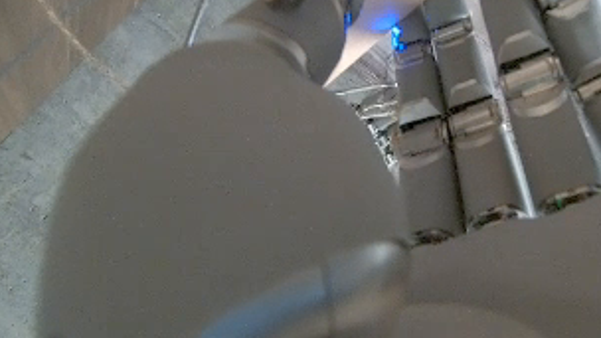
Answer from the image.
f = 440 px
Input: Could you estimate how far the spot at pixel 222,8 is from the camera? Reply in plain English.
Output: Depth: 1.011 meters.
Input: please estimate depth for the spot at pixel 56,4
Reply in plain English.
Output: Depth: 0.640 meters.
Input: Can you tell if the spot at pixel 38,89 is closer to the camera than the spot at pixel 169,2?
Output: Yes
Input: Find the depth of the spot at pixel 91,18. Reply in plain English.
Output: It's about 0.791 meters away.
Input: How far is the spot at pixel 91,18 from the spot at pixel 222,8? Reply in plain English.
Output: Best guess: 0.288 meters.
Input: Estimate the camera's range to the spot at pixel 28,186. Reply in plain English.
Output: Around 0.865 meters.
Input: Depth to the spot at pixel 74,101, please. Reply in plain English.
Output: The camera is 0.905 meters from the spot at pixel 74,101.
Input: How far apart are the spot at pixel 56,4 and the spot at pixel 28,186 in real space, point to point? Reply in plain English.
Output: approx 0.336 meters
